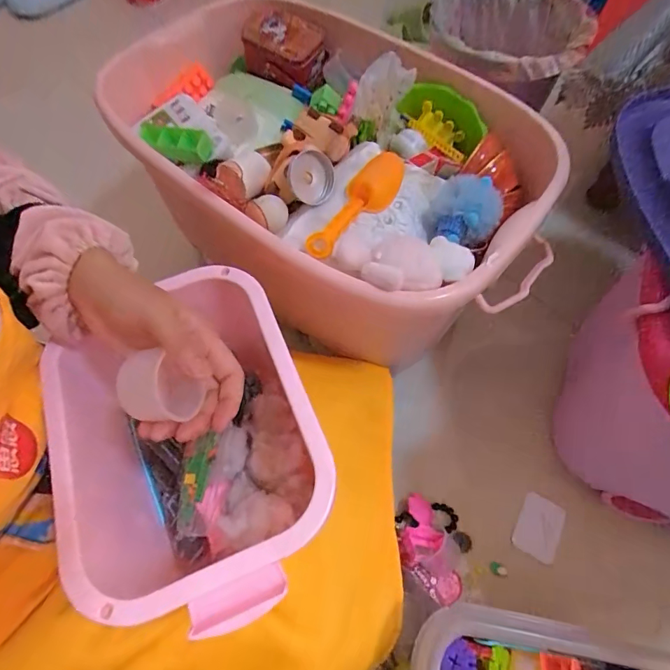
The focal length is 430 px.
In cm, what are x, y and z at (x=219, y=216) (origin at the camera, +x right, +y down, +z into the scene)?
(-11.9, -12.2, 43.9)

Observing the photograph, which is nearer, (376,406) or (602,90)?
(376,406)

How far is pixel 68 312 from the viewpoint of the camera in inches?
12.51

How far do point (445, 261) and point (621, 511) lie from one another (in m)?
0.432

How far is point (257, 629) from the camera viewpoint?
15.53 inches

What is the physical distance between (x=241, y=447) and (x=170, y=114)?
0.422 meters

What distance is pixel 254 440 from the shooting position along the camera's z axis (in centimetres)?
39.9

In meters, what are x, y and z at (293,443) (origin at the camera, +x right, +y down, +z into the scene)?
(-0.039, 0.101, 0.398)

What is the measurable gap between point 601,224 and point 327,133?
549 millimetres

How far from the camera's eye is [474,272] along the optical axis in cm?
39.1

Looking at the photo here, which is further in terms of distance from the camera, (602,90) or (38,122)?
(38,122)

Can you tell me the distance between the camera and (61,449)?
0.304 metres

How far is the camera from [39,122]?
114.4 cm

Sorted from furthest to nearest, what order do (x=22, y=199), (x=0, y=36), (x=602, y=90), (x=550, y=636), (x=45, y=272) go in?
(x=0, y=36)
(x=602, y=90)
(x=550, y=636)
(x=22, y=199)
(x=45, y=272)

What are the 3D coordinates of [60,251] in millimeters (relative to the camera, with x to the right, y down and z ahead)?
(-193, -59, 301)

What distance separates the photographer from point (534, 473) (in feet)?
1.926

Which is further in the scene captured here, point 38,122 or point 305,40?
point 38,122

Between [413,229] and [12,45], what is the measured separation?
4.093 feet

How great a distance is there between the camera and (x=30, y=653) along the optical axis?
0.334 meters

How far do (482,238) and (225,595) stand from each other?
15.68 inches

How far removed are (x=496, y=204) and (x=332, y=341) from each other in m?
0.241

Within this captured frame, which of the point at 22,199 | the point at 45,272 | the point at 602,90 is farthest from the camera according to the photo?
the point at 602,90

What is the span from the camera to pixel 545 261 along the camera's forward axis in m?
0.460
